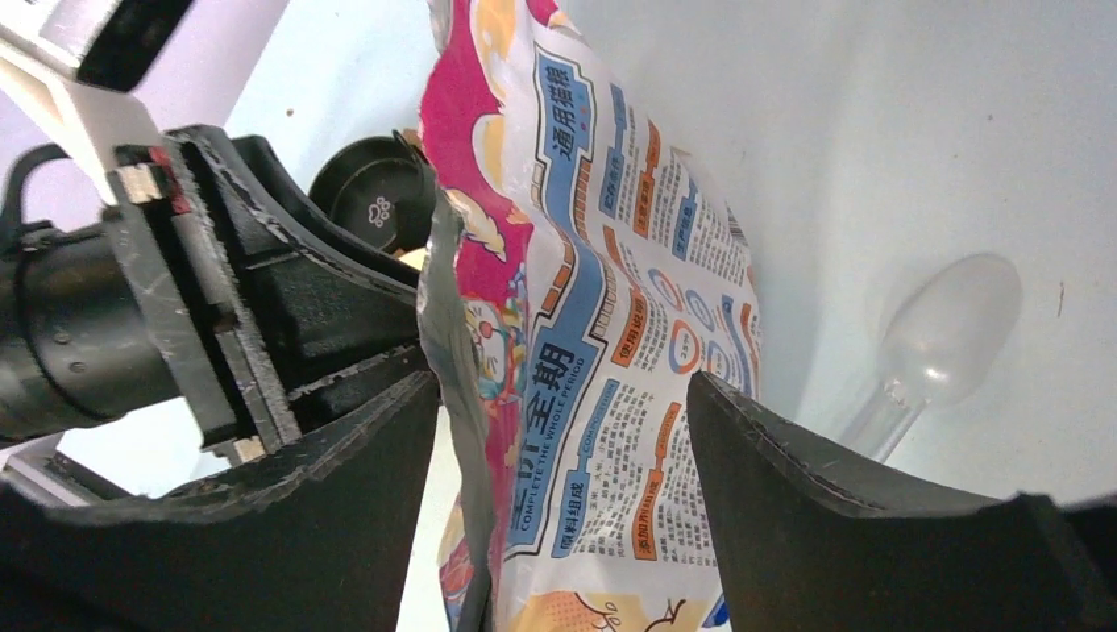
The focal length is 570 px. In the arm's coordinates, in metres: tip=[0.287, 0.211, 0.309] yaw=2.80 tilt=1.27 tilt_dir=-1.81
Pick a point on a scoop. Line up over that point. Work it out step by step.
Scoop: pixel (955, 319)
Where the gripper would land: (640, 442)
Offset right in the image ≈ 0.186 m
Offset up in the image ≈ 0.101 m
Image right, in the arm's axes = (cos(yaw), sin(yaw)) = (cos(2.80), sin(2.80)) = (-0.942, 0.335)
Image up, in the arm's axes = (-sin(yaw), cos(yaw)) = (-0.335, -0.942)
Move = offset right · image right + offset up · image up = 0.186 · (-0.942, 0.335) + 0.101 · (-0.335, -0.942) = (-0.209, -0.033) m
Target = tip + move = (0.287, 0.211) + (-0.209, -0.033) = (0.078, 0.178) m
Distance to move = √((-0.209)² + (-0.033)²) = 0.212 m
Lined up already (within 0.02 m)? 0.212 ≥ 0.02, so no
